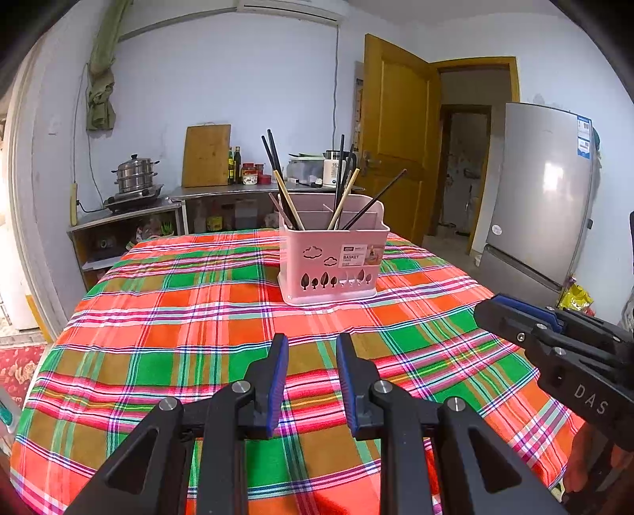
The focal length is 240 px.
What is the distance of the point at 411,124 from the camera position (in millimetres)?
1529

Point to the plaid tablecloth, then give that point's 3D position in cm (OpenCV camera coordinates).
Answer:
[198,309], at (-15.7, 4.4, 30.5)

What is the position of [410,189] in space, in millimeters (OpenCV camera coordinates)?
(796, -723, 1810)

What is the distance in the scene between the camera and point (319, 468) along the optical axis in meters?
0.144

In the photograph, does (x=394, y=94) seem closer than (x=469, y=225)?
Yes

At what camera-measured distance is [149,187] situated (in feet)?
3.597

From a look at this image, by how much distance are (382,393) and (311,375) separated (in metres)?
0.169

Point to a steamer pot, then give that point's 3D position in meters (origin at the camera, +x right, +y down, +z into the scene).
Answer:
(135, 174), at (-1.007, -0.576, 1.007)

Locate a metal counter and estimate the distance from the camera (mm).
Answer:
(222,192), 1175 mm

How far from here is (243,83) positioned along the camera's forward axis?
125.9 centimetres

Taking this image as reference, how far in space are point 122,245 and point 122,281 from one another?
1.117 meters

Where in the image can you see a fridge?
(539, 190)

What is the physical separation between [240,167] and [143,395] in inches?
64.08

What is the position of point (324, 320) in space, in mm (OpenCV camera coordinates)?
(13, 56, 313)

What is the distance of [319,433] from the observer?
17.5cm

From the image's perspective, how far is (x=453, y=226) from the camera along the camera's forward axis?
11.202ft

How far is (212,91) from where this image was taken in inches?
47.62

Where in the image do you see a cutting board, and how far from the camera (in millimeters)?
[206,155], 1369 millimeters

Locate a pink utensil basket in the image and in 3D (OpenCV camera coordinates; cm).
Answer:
(333,262), at (2.6, -2.0, 32.8)

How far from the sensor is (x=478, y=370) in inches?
8.92

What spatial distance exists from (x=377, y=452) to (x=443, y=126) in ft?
12.279

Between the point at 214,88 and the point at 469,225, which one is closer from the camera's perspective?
the point at 214,88

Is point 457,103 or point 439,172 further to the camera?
point 439,172
